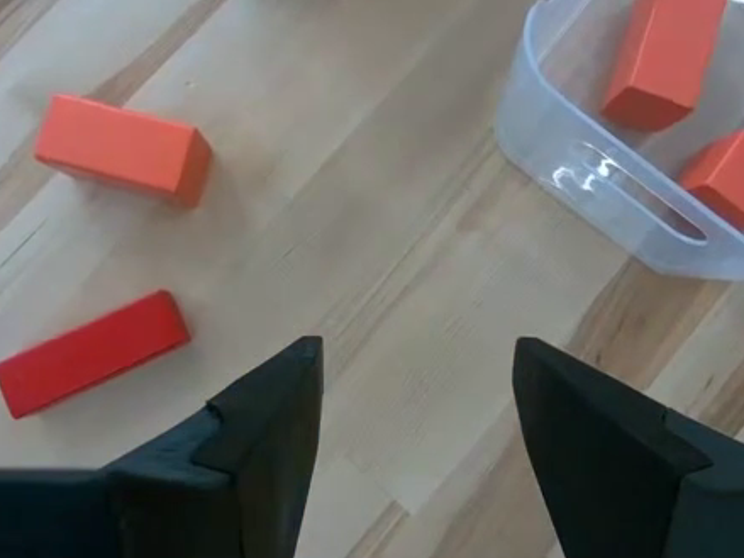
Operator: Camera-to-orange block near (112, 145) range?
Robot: 8.8 in
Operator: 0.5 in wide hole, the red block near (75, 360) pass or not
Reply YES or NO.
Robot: NO
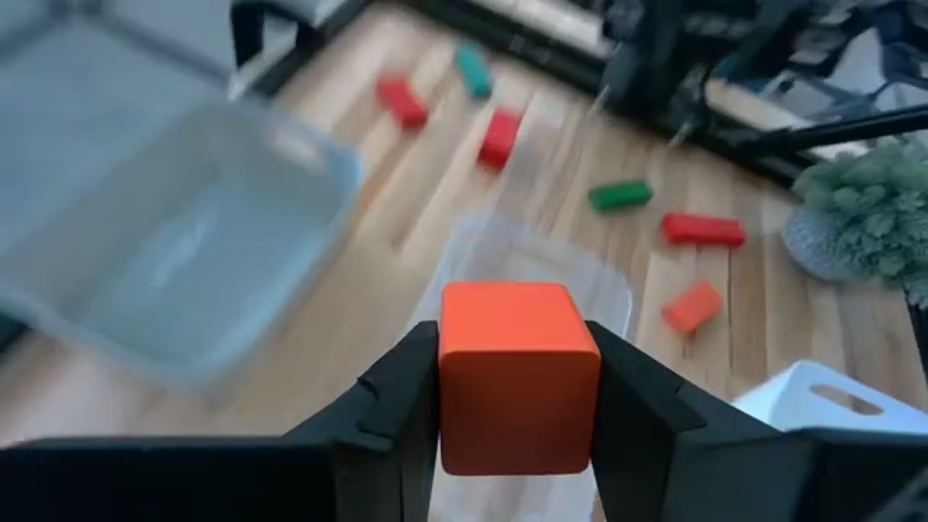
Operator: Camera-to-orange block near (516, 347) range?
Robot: 3.3 in
